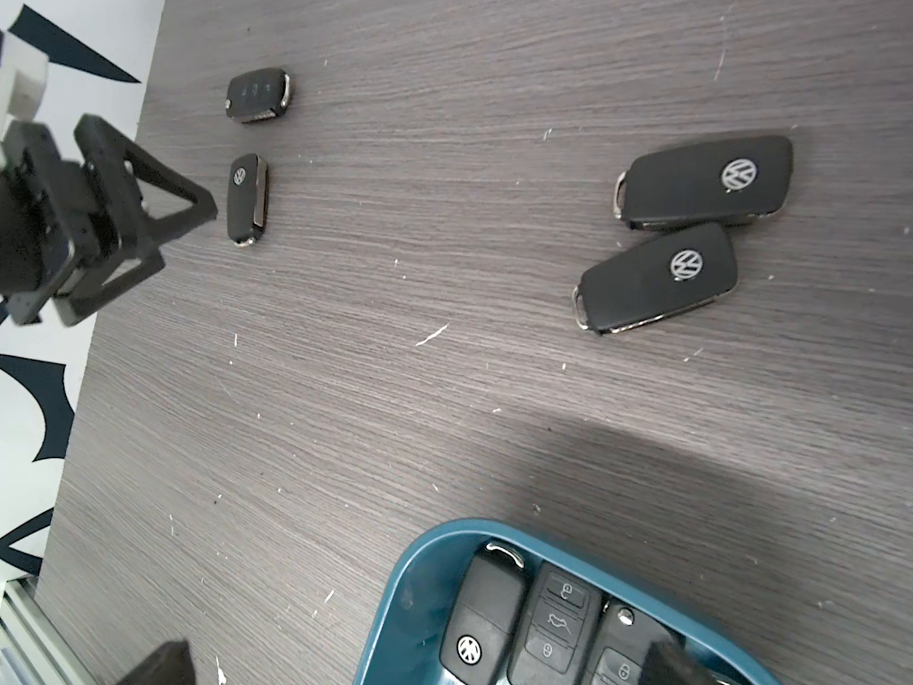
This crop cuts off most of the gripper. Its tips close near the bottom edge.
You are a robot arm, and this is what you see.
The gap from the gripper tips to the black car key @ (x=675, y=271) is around 187 mm.
